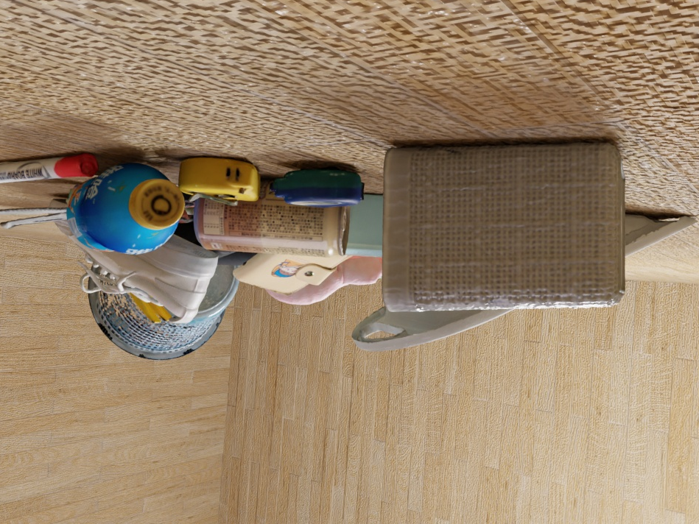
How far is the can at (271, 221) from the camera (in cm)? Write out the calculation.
Edge pixels: (193, 215), (348, 223)
Actual size ≈ 12.2 cm
Apparent size = √((348 - 193)² + (223 - 215)²) = 155 px
Focal length ≈ 680 px
Depth = focal length · actual size / apparent size = 680 · 12.2 / 155 = 53.5 cm
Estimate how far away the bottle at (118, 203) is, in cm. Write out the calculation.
Edge pixels: (67, 209), (183, 209)
Actual size ≈ 8.5 cm
Apparent size = 183 - 67 = 116 px
Depth = focal length · actual size / apparent size = 680 · 8.5 / 116 = 49.8 cm
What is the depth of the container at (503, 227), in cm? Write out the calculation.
Edge pixels: (382, 224), (625, 224)
Actual size ≈ 13.2 cm
Apparent size = 625 - 382 = 243 px
Depth = focal length · actual size / apparent size = 680 · 13.2 / 243 = 36.9 cm
